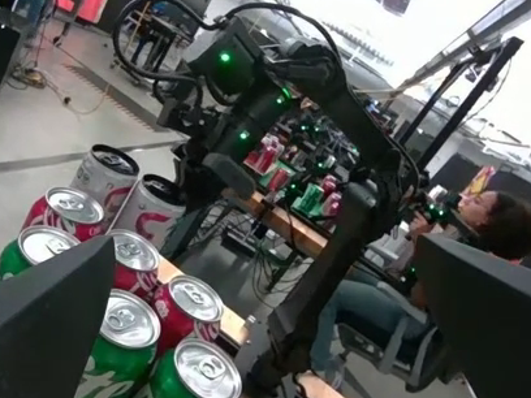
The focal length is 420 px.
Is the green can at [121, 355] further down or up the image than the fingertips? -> down
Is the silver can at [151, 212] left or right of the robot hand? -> left
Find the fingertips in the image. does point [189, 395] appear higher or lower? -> lower
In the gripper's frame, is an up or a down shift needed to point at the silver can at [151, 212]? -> down
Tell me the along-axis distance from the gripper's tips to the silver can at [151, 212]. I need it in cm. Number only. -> 29.0
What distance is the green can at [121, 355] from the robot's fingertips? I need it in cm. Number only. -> 20.2
